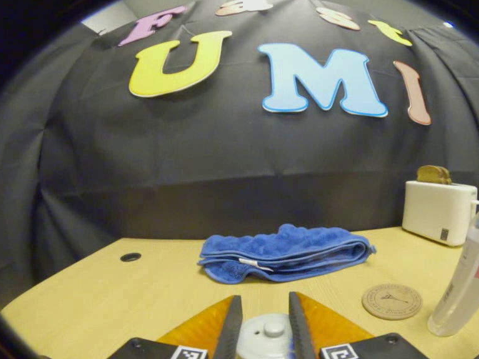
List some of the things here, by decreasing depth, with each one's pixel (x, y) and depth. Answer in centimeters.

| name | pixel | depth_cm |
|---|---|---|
| blue letter | [289, 63] | 44.4 |
| blue towel | [293, 253] | 35.1 |
| round cork coaster | [390, 301] | 21.1 |
| yellow object | [326, 327] | 8.8 |

